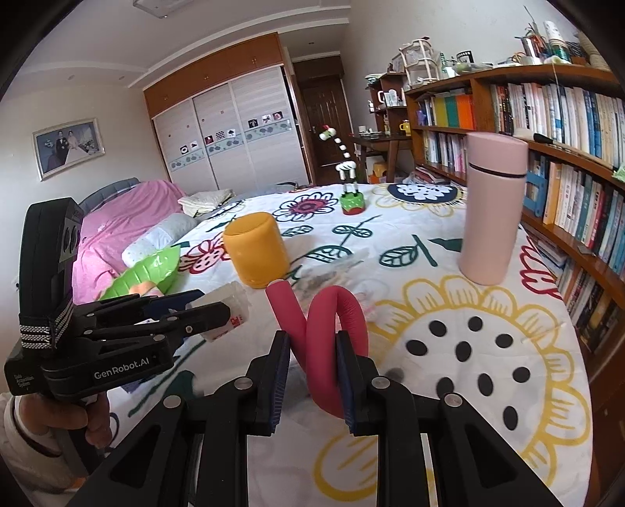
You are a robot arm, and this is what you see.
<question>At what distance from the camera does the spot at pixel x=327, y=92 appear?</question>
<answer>164.7 in</answer>
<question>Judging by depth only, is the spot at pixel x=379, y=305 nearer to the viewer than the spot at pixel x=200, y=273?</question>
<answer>yep</answer>
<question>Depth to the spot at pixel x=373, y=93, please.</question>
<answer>76.5 in</answer>
